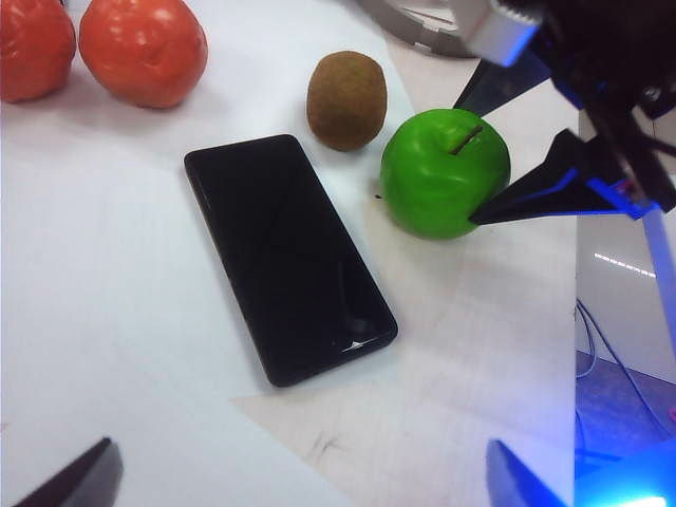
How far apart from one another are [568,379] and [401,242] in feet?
0.44

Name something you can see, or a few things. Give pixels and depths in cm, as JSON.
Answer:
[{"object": "kiwi", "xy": [348, 100], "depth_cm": 32.0}]

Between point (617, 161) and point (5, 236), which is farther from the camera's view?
point (5, 236)

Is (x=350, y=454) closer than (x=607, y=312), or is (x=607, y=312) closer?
(x=350, y=454)

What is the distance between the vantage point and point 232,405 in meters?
0.25

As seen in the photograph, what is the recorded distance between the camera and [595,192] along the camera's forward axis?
241 mm

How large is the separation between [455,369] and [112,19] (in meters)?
0.29

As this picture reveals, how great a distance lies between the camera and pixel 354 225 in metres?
0.33

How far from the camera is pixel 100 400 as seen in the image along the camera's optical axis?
23.8 centimetres

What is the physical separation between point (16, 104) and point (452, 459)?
35.5 centimetres

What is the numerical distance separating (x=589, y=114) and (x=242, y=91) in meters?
0.25

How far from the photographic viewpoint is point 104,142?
320 millimetres

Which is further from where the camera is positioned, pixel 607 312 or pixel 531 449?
pixel 607 312

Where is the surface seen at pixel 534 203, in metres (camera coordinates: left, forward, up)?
(-0.103, 0.264, 0.028)

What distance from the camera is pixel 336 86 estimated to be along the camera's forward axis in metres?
0.32

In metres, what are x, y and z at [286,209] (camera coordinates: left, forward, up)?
(0.039, 0.308, 0.029)

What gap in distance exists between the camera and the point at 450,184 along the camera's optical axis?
0.28 metres

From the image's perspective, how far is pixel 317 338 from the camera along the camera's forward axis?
26.8cm
